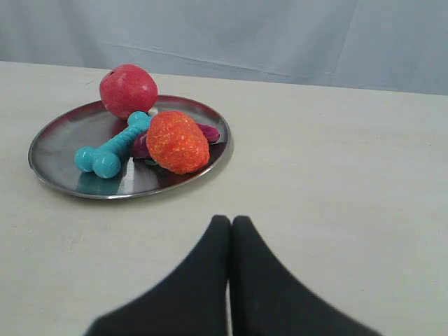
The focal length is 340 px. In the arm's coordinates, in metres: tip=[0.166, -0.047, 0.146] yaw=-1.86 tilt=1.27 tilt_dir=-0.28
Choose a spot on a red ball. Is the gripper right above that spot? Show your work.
Red ball: at (127, 90)
Where the gripper would land: below the picture
Error right in the picture ≈ -0.141 m
Error up in the picture ≈ 0.383 m
Picture right, in the arm's axes = (cos(yaw), sin(yaw)) = (cos(-1.86), sin(-1.86)) = (-0.285, -0.958)
Picture up, in the arm's axes = (-sin(yaw), cos(yaw)) = (0.958, -0.285)
Move = error right * picture right + error up * picture up = -0.141 * (-0.285, -0.958) + 0.383 * (0.958, -0.285) = (0.407, 0.026) m
Target = tip + move = (0.166, -0.047) + (0.407, 0.026) = (0.573, -0.021) m
Length of the move = sqrt(0.407^2 + 0.026^2) = 0.408 m
Lined up (within 0.02 m)? 0.408 >= 0.02, so no
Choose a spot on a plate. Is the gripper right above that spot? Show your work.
Plate: at (52, 143)
Where the gripper would land: below the picture
Error right in the picture ≈ -0.234 m
Error up in the picture ≈ 0.309 m
Picture right, in the arm's axes = (cos(yaw), sin(yaw)) = (cos(-1.86), sin(-1.86)) = (-0.285, -0.958)
Picture up, in the arm's axes = (-sin(yaw), cos(yaw)) = (0.958, -0.285)
Move = error right * picture right + error up * picture up = -0.234 * (-0.285, -0.958) + 0.309 * (0.958, -0.285) = (0.363, 0.136) m
Target = tip + move = (0.166, -0.047) + (0.363, 0.136) = (0.529, 0.089) m
Length of the move = sqrt(0.363^2 + 0.136^2) = 0.388 m
Lined up (within 0.02 m)? 0.388 >= 0.02, so no
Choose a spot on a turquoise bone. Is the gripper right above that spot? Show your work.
Turquoise bone: at (113, 148)
Where the gripper would land: below the picture
Error right in the picture ≈ -0.142 m
Error up in the picture ≈ 0.276 m
Picture right, in the arm's axes = (cos(yaw), sin(yaw)) = (cos(-1.86), sin(-1.86)) = (-0.285, -0.958)
Picture up, in the arm's axes = (-sin(yaw), cos(yaw)) = (0.958, -0.285)
Move = error right * picture right + error up * picture up = -0.142 * (-0.285, -0.958) + 0.276 * (0.958, -0.285) = (0.305, 0.057) m
Target = tip + move = (0.166, -0.047) + (0.305, 0.057) = (0.471, 0.010) m
Length of the move = sqrt(0.305^2 + 0.057^2) = 0.310 m
Lined up (within 0.02 m)? 0.310 >= 0.02, so no
